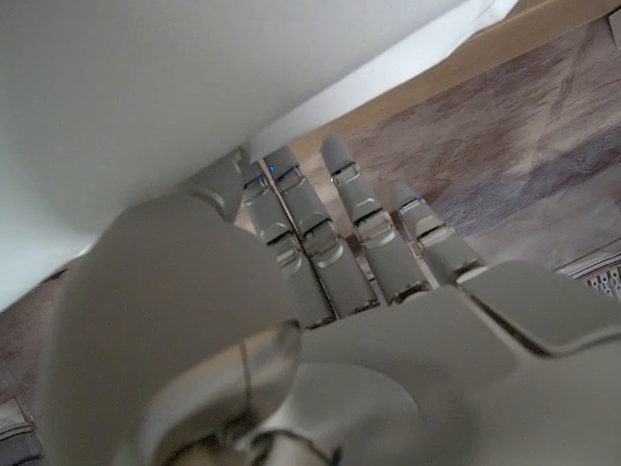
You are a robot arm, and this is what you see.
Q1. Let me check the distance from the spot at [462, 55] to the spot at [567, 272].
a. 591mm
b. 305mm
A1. b. 305mm

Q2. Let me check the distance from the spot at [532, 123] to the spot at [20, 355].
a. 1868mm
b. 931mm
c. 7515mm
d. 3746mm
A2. b. 931mm

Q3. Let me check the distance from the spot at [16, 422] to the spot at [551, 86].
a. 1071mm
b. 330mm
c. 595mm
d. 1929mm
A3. a. 1071mm

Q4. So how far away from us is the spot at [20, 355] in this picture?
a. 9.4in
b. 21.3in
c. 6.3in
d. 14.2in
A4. b. 21.3in

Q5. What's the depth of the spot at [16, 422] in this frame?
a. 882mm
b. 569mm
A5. b. 569mm

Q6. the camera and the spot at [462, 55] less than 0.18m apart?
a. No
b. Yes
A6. a. No

